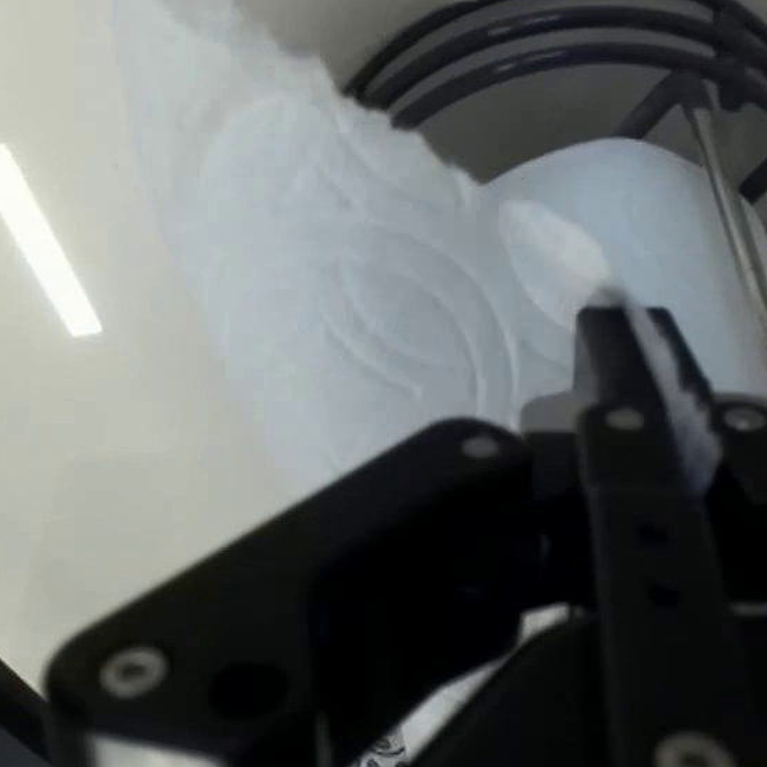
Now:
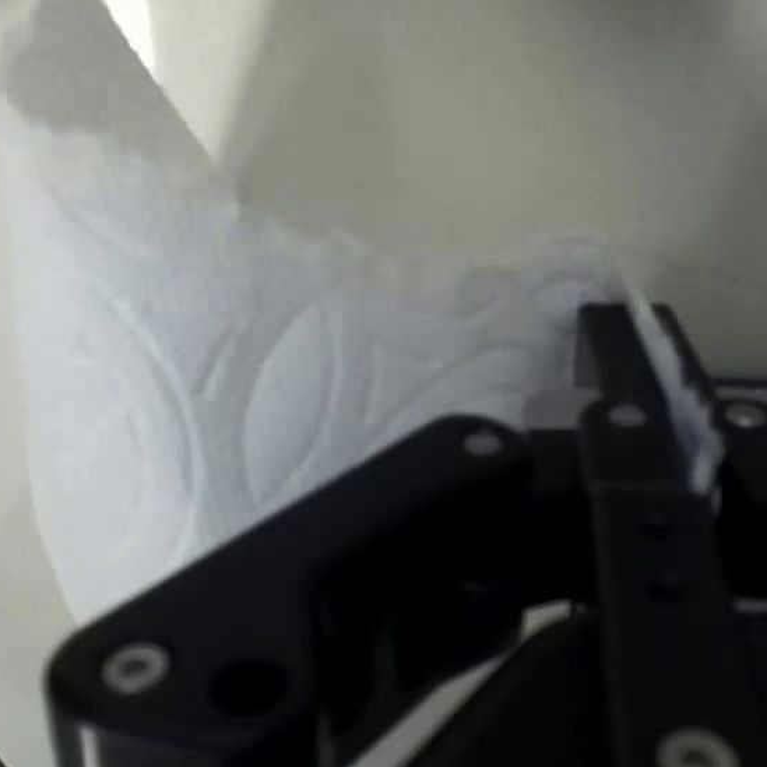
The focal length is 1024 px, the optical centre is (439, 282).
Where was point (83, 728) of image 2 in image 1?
on the gripper
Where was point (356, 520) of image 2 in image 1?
on the gripper
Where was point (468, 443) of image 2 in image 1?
on the gripper
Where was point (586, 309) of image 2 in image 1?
on the gripper
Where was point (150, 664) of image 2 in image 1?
on the gripper
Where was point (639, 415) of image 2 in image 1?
on the gripper
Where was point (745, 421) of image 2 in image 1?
on the gripper
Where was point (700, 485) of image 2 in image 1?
on the gripper
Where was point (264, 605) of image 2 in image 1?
on the gripper
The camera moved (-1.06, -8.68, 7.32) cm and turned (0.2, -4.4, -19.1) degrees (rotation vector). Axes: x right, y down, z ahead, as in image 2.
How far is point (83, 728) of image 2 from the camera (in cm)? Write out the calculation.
Match in image 1: it moves with the camera, so can't triangulate
Depth ≈ 7.9 cm
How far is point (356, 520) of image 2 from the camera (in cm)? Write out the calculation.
Match in image 1: it moves with the camera, so can't triangulate
Depth ≈ 10.6 cm
